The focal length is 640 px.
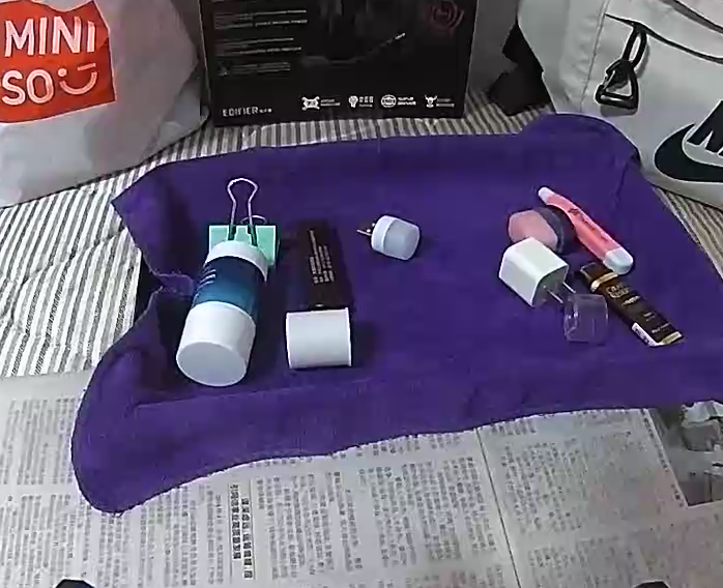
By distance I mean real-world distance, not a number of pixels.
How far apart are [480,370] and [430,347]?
5.3 cm

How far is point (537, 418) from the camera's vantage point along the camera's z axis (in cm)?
30.9

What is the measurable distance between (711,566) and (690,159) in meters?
0.30

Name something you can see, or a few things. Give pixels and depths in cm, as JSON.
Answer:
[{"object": "purple towel", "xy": [436, 332], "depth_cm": 34.3}]

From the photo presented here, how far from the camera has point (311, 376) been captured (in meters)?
0.32

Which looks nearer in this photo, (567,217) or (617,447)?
(617,447)

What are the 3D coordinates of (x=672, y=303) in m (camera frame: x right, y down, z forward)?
(0.193, 0.000, 0.363)

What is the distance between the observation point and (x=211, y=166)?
41.0 centimetres

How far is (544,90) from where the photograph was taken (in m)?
0.55

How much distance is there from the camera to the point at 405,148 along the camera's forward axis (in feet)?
1.40

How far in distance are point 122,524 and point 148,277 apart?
0.14 metres

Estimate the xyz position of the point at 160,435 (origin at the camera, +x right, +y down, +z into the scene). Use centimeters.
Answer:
(-8.9, 6.0, 26.4)

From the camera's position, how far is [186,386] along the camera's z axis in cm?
31.2

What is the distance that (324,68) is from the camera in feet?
1.59

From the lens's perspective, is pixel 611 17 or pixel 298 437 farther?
pixel 611 17

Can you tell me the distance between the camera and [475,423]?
30.1 cm

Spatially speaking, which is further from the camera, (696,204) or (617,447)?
(696,204)
